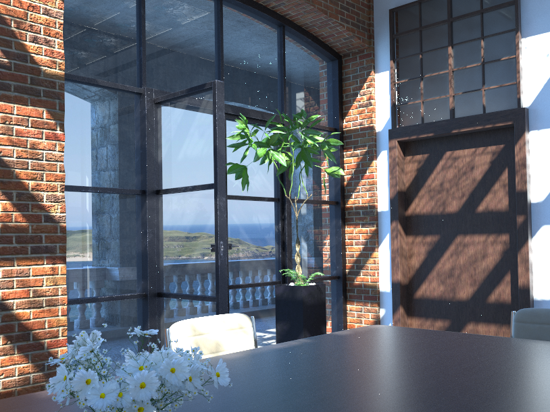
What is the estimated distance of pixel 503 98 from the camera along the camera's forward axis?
18.4 ft

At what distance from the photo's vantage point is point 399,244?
246 inches

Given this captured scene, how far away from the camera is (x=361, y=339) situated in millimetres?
2800

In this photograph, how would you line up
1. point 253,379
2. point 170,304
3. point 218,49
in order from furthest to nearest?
point 218,49
point 170,304
point 253,379

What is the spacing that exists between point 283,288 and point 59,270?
7.01 feet

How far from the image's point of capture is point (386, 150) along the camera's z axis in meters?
6.47

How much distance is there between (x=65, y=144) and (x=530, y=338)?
3313 mm

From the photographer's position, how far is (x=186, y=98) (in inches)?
183

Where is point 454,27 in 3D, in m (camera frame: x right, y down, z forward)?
(1.75, -1.74, 5.95)

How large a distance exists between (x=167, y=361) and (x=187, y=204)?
3612 millimetres

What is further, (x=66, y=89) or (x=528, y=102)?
(x=528, y=102)

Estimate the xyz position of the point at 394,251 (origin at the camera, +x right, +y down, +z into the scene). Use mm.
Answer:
(1243, 481, 6266)

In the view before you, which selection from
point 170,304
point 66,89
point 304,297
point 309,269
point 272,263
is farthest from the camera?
point 309,269

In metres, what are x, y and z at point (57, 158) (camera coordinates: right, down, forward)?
(-1.39, -0.31, 3.80)

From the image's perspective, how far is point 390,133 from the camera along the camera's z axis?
634cm

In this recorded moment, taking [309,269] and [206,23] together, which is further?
[309,269]

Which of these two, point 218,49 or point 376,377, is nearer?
point 376,377

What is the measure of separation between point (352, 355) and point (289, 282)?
141 inches

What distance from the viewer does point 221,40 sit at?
18.2 feet

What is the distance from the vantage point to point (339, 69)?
22.3 ft

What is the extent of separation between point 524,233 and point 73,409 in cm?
466

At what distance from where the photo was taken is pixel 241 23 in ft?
19.0

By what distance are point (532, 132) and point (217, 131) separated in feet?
9.64
